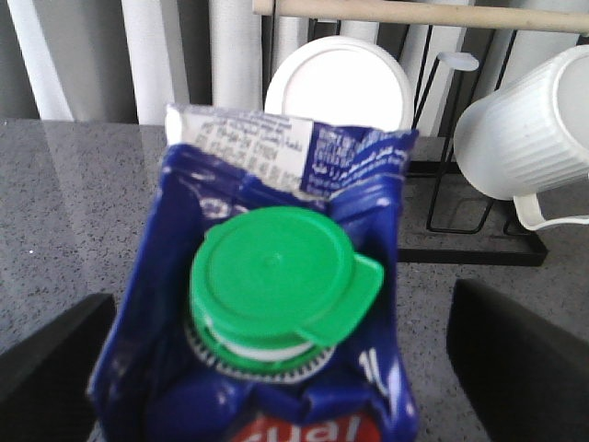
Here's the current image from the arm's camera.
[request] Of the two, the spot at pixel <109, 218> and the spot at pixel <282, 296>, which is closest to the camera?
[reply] Looking at the spot at pixel <109, 218> and the spot at pixel <282, 296>, the camera sits closer to the spot at pixel <282, 296>.
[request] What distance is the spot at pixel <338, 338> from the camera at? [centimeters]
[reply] The distance from the camera to the spot at pixel <338, 338> is 7.3 cm.
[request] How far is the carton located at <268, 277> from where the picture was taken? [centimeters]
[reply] The camera depth at the carton located at <268, 277> is 8.2 cm.
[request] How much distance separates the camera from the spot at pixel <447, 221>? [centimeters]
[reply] From where the picture was taken, the spot at pixel <447, 221> is about 39.8 cm away.
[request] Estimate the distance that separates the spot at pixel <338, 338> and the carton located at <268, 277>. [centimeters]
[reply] In the real scene, the spot at pixel <338, 338> and the carton located at <268, 277> are separated by 1.7 cm, point to point.
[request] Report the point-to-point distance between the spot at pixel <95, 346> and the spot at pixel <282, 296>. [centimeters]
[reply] The distance separating the spot at pixel <95, 346> and the spot at pixel <282, 296> is roughly 3.7 cm.
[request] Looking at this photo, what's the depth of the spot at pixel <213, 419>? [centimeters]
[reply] Along the camera's viewing axis, the spot at pixel <213, 419> is 7.8 cm out.
